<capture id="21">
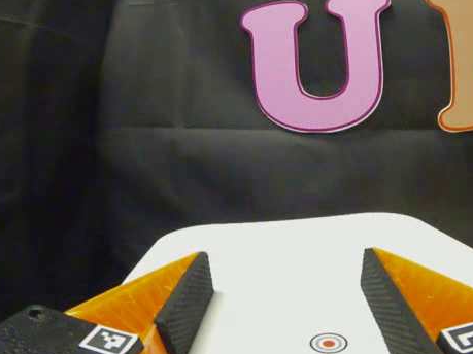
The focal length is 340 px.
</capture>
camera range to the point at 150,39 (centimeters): 72.2
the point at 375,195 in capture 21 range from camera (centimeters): 58.0
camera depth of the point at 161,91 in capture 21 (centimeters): 73.5
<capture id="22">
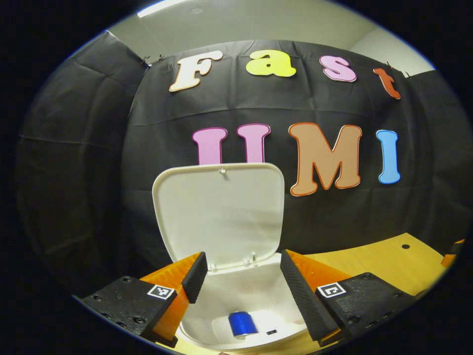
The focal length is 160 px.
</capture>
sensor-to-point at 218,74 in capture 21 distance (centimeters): 65.9
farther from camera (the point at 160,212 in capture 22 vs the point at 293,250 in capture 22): point at 293,250 in capture 22
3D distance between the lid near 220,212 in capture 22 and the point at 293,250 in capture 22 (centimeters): 57.8
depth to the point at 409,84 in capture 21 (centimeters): 48.5
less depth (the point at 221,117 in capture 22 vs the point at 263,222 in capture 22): point at 263,222 in capture 22
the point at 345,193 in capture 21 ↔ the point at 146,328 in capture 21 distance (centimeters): 55.9
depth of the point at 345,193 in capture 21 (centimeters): 60.5
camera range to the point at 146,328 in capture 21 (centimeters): 10.1
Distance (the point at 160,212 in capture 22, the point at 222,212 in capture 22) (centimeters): 8.3
